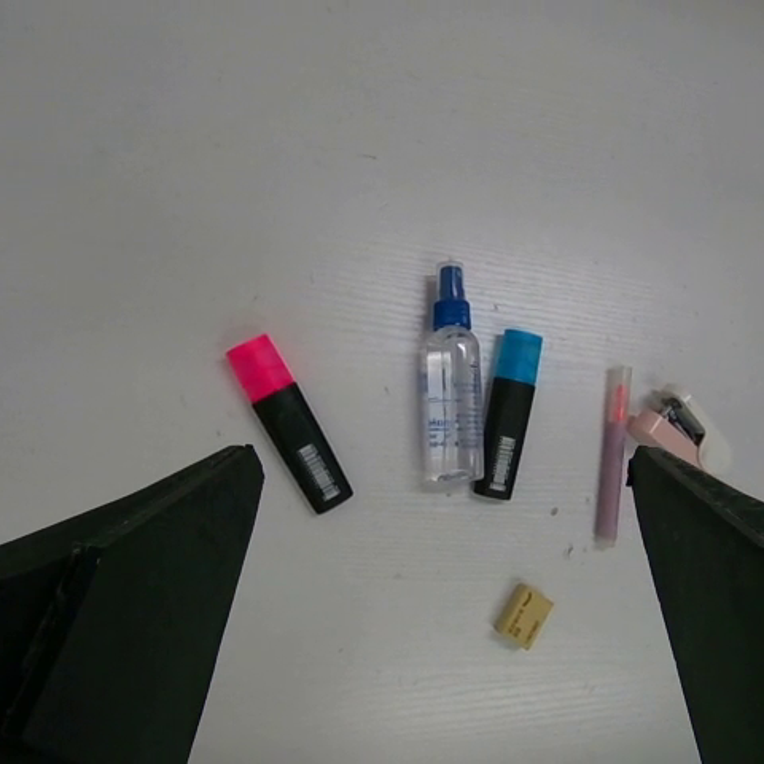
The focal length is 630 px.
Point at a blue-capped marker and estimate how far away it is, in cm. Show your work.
Location: (513, 393)
Opposite edges: (491, 498), (524, 331)
Apparent span = √((524 - 491)² + (498 - 331)²) = 170 px
Physical span ≈ 10.5 cm
Depth = focal length × physical span / apparent span = 630 × 10.5 / 170 = 38.9 cm
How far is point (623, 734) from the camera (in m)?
0.396
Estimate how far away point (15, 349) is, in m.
0.323
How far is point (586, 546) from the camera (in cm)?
40.3
